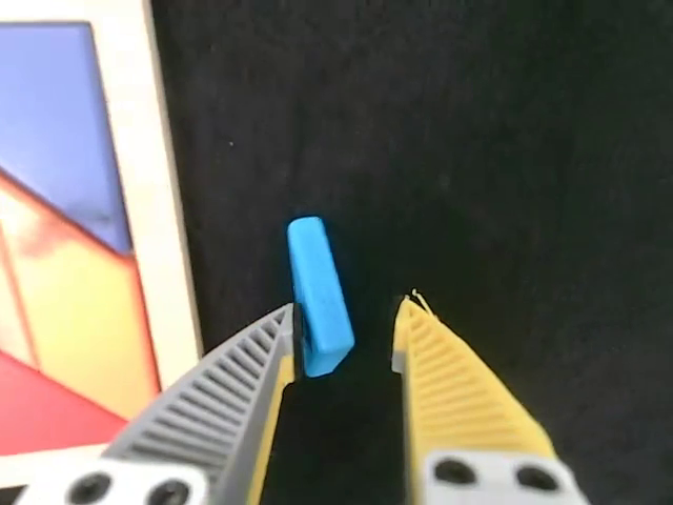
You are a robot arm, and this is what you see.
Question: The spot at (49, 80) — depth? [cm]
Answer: 10.4 cm.

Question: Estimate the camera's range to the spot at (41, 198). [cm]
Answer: 11.1 cm.

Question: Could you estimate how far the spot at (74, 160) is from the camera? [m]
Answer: 0.110 m.

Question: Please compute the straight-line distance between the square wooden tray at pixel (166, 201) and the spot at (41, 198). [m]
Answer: 0.028 m.

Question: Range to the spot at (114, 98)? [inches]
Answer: 4.2 in.

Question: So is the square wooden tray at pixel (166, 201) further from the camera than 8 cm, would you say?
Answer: Yes.

